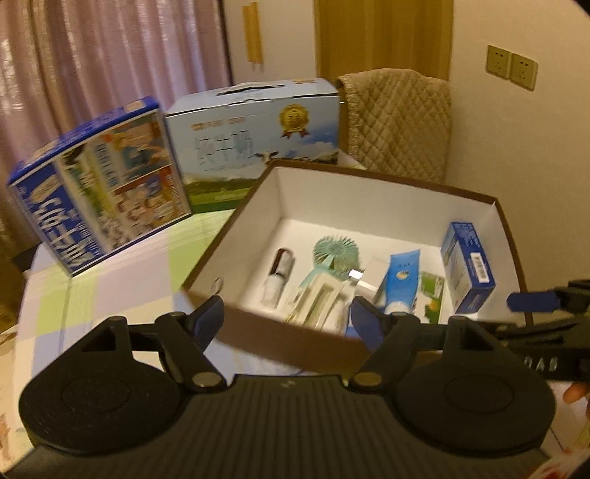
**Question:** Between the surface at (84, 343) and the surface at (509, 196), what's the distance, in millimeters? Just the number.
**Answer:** 1008

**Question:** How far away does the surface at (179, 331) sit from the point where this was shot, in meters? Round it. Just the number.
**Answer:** 0.08

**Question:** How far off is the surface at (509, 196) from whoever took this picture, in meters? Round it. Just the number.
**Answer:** 0.68

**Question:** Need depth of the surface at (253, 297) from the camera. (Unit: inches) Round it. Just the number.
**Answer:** 15

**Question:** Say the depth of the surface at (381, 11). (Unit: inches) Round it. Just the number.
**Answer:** 19

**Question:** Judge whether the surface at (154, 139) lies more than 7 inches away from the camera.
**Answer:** Yes

